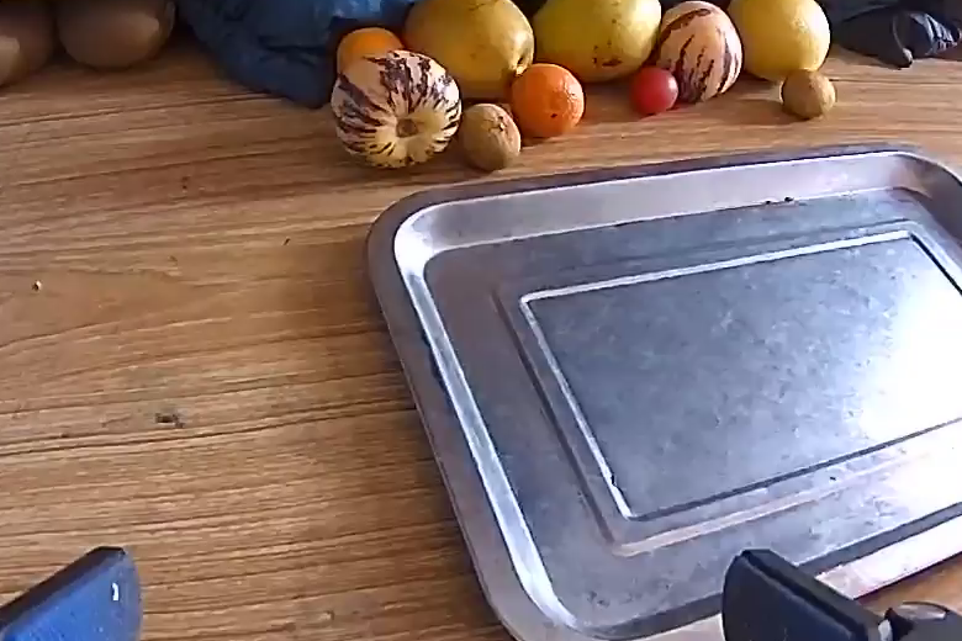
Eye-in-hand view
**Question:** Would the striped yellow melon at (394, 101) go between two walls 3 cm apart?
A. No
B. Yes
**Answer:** A

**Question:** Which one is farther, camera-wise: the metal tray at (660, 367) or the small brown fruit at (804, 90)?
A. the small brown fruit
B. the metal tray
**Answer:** A

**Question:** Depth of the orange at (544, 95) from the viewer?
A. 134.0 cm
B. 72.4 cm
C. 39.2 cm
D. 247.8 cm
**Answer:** C

